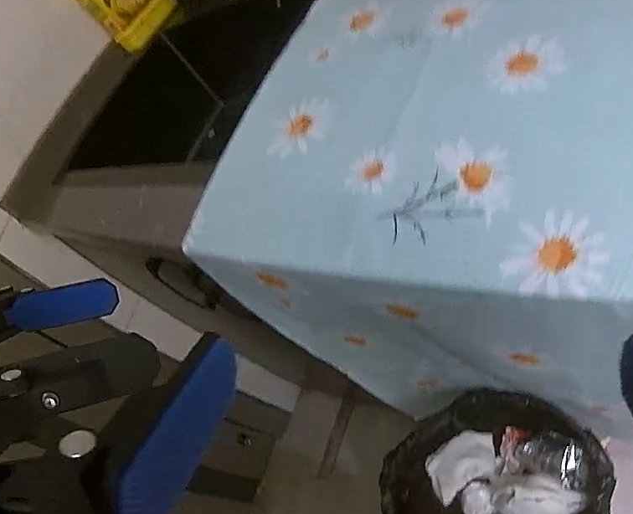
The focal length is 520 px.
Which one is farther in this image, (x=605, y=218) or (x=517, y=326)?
(x=517, y=326)

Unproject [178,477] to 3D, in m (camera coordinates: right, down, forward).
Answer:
(-0.028, 0.043, 0.092)

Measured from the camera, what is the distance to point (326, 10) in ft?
1.663

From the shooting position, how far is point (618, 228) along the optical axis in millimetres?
227

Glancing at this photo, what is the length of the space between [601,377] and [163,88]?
79.0 centimetres

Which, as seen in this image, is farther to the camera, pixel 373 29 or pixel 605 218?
pixel 373 29

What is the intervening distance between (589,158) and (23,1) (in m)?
0.859

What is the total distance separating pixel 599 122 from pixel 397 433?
3.290ft

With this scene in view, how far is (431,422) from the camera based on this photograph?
576 mm

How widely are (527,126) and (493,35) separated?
0.107 m

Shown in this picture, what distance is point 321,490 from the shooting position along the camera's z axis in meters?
1.166

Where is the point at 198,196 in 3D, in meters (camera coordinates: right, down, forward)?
(-0.107, -0.052, 0.452)

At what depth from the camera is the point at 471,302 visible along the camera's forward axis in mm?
279

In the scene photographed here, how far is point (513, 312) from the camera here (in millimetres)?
272

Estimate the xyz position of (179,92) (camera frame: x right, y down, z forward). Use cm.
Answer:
(-25.0, -28.0, 85.5)

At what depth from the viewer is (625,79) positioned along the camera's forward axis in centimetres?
26.3

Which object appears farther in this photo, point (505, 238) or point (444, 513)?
point (444, 513)

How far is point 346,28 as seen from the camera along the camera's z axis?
1.534ft

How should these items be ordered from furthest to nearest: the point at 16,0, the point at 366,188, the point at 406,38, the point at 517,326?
1. the point at 16,0
2. the point at 406,38
3. the point at 366,188
4. the point at 517,326

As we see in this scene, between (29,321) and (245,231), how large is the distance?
0.642 ft

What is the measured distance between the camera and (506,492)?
1.705ft

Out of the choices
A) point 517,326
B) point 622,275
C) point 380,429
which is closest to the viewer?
point 622,275

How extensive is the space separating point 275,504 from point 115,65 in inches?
41.58
